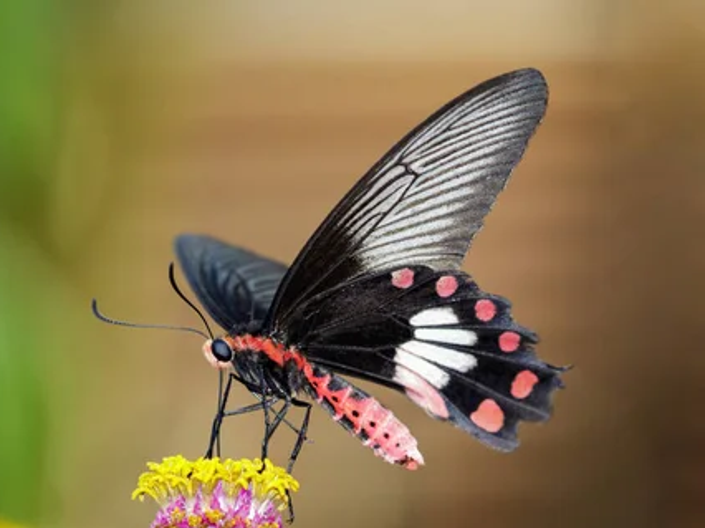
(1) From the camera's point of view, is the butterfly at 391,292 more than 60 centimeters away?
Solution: No.
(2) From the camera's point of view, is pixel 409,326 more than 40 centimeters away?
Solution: No.
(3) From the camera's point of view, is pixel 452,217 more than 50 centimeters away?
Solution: No.
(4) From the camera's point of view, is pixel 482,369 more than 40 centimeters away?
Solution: No.
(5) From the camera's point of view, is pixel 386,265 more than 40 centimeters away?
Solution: No.
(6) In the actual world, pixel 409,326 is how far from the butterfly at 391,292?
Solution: ~0.005 meters
